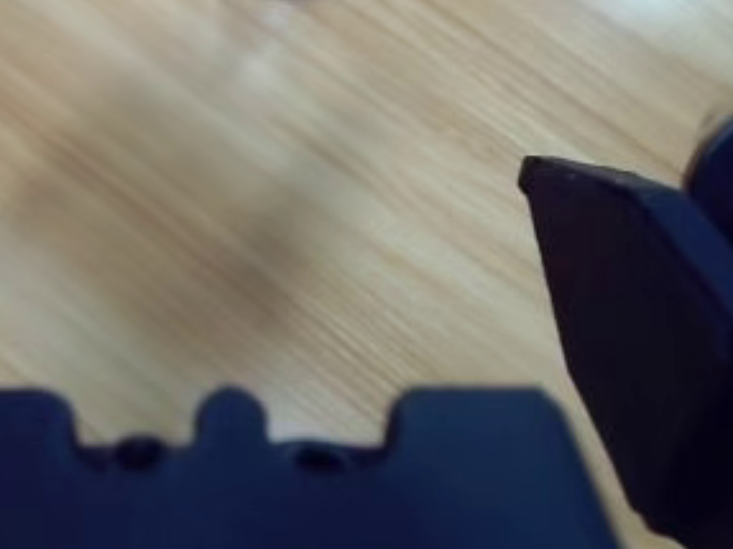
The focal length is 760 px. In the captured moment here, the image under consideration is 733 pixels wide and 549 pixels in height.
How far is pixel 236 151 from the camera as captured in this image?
11.68 inches

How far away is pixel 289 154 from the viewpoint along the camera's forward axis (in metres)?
0.30

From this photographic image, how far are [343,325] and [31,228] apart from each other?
12.6 cm

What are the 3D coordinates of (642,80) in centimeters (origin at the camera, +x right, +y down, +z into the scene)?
(11.6, -8.3, 34.3)

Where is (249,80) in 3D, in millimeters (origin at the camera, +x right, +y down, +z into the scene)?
(-47, -79, 302)

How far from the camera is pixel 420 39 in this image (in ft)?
1.05

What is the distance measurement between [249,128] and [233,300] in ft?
0.23

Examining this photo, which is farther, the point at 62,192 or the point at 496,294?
the point at 496,294

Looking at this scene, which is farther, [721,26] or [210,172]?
[721,26]

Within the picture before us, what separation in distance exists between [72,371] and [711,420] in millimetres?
236

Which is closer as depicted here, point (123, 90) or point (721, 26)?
point (123, 90)

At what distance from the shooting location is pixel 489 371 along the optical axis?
311mm

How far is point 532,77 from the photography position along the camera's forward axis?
1.087 ft

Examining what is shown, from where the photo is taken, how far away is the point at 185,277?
0.29 meters

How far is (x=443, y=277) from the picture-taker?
311 millimetres

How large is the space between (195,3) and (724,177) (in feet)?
0.73

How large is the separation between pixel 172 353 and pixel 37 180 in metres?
0.09

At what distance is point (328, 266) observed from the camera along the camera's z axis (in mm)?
300

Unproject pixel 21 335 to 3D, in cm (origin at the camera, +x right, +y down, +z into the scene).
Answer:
(-12.7, 2.4, 26.8)

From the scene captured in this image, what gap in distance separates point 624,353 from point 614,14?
0.934 ft

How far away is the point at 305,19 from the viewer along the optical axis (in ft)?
1.02

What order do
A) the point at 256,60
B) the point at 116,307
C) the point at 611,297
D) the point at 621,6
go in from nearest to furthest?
the point at 611,297 < the point at 116,307 < the point at 256,60 < the point at 621,6

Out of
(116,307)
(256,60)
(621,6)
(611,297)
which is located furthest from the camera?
(621,6)
